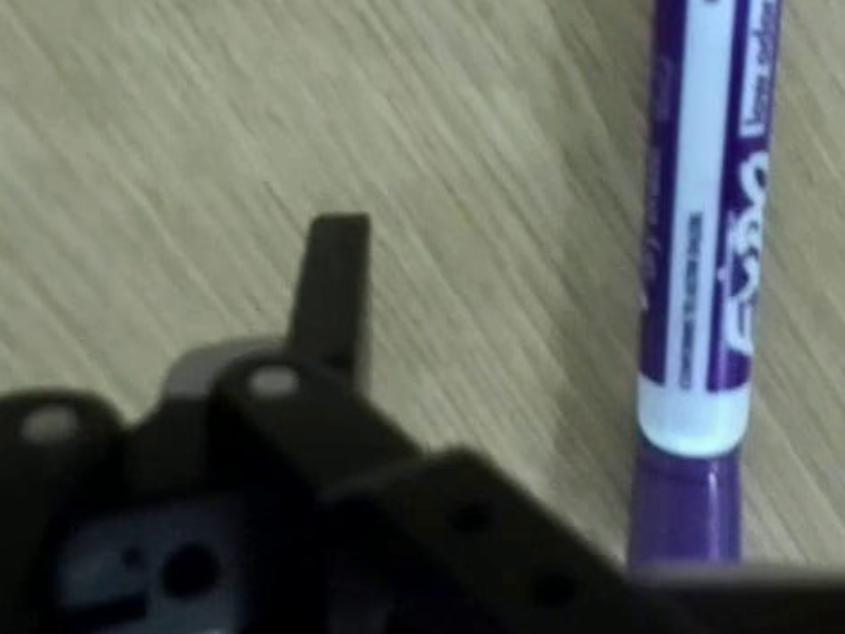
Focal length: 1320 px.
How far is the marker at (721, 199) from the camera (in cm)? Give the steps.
True size: about 1.6 cm
Edges: (648, 196), (765, 202)
Apparent size = sqrt((765 - 648)^2 + (202 - 196)^2) = 117 px
Depth = focal length * true size / apparent size = 1320 * 1.6 / 117 = 18.1 cm
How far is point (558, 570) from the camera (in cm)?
8.8
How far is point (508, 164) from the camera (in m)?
0.200
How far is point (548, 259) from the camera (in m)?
0.203
